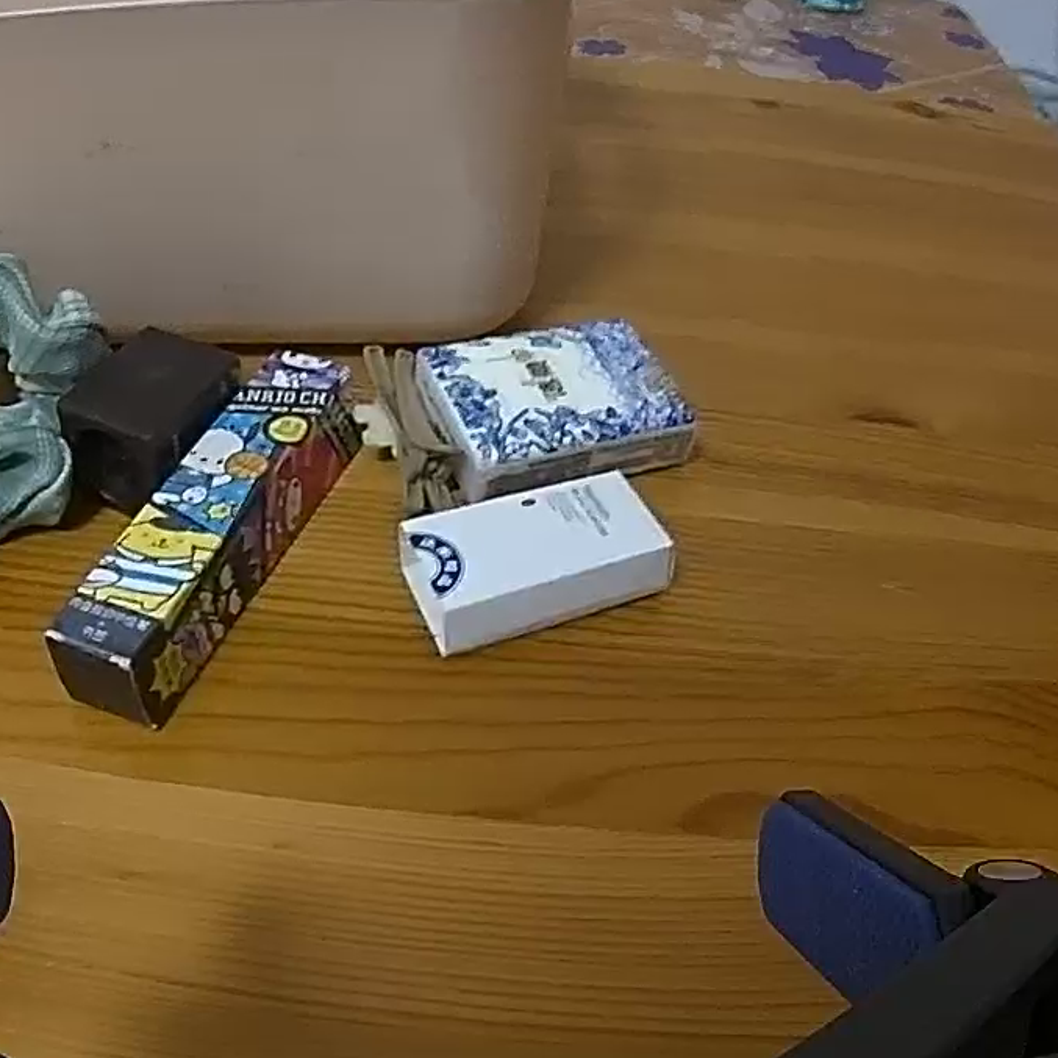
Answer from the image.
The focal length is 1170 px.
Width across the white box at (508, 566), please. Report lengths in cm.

~3.3 cm

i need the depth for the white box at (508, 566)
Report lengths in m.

~0.270 m

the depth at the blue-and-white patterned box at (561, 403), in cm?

~30.0 cm

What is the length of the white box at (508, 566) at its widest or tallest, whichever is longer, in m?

~0.062 m

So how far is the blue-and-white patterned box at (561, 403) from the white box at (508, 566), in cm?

~5.4 cm

